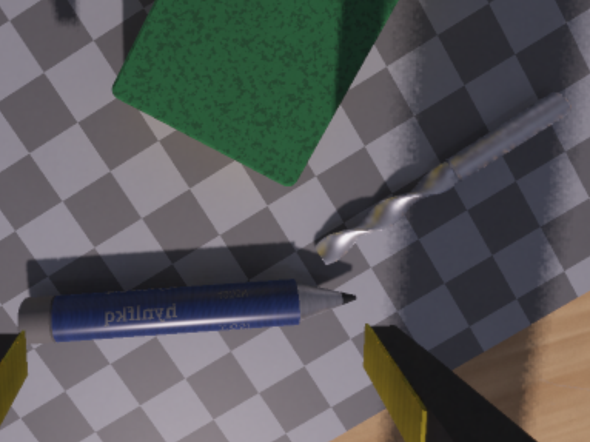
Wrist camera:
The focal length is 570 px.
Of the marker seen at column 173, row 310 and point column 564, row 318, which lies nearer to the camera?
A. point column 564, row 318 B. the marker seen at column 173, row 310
B
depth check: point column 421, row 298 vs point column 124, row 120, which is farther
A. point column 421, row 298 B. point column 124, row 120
A
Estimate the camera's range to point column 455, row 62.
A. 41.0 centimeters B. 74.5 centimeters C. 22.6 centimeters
C
